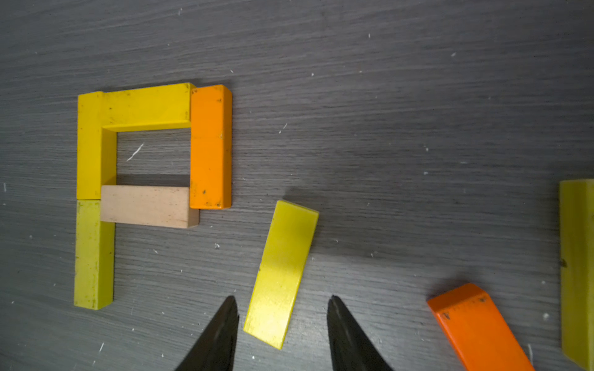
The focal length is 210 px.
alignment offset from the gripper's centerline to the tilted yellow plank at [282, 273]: Left by 0.4cm; down by 2.2cm
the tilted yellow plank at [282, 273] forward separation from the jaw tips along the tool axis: 3.7cm
